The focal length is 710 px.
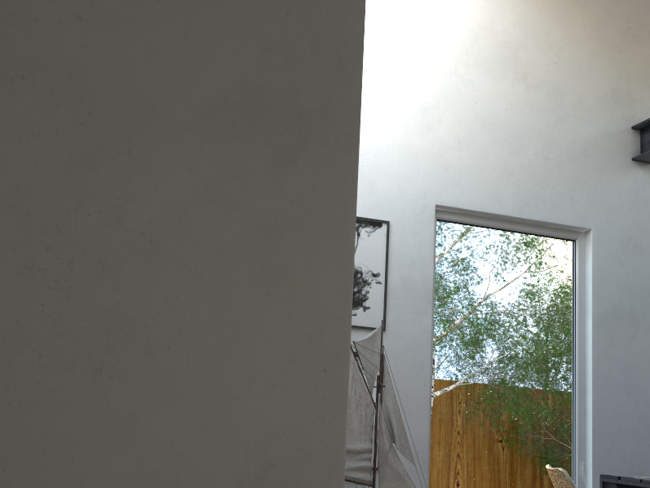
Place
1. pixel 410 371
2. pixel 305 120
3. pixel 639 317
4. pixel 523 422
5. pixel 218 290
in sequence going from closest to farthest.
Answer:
pixel 218 290 → pixel 305 120 → pixel 410 371 → pixel 523 422 → pixel 639 317

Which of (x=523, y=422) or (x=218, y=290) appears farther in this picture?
(x=523, y=422)

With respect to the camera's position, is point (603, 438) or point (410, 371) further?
point (603, 438)

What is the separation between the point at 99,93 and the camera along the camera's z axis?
1.62 metres

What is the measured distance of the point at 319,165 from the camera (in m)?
1.77

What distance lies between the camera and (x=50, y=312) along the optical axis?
57.8 inches

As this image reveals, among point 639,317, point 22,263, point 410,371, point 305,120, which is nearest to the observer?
point 22,263

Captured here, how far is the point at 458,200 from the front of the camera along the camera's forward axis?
4020mm

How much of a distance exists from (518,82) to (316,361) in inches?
123

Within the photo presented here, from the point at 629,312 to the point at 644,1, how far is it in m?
1.94

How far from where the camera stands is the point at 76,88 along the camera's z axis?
1600 mm

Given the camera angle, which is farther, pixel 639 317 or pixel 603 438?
pixel 639 317

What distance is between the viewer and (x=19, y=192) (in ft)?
4.93

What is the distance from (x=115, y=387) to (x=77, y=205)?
0.41m

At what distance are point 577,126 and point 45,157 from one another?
3.56 metres

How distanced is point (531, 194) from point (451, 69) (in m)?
0.82

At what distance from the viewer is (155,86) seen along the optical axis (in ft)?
5.46

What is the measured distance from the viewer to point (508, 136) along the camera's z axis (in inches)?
166

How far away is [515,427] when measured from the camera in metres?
3.95

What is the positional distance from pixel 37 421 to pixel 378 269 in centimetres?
251

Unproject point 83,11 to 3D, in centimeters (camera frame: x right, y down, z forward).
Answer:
(-55, -53, 165)

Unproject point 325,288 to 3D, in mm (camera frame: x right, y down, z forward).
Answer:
(0, 106, 1702)

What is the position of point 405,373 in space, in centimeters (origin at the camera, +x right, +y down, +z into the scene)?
(41, 67, 369)
